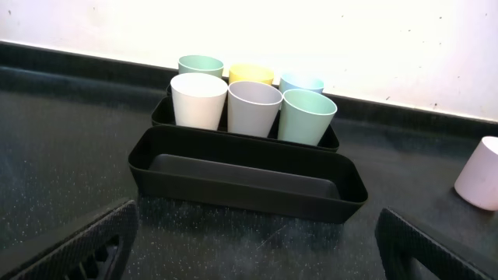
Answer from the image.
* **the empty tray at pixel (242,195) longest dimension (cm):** 27
